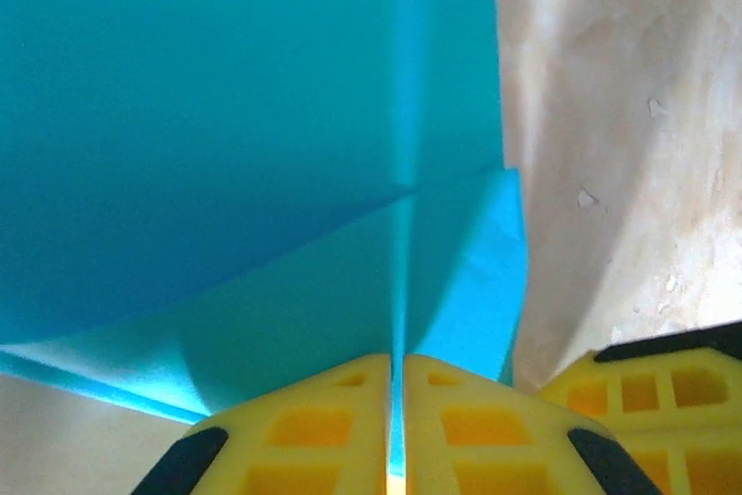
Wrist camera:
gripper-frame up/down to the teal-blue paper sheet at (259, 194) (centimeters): up: 3.8
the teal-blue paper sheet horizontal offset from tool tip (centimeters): left: 2.2
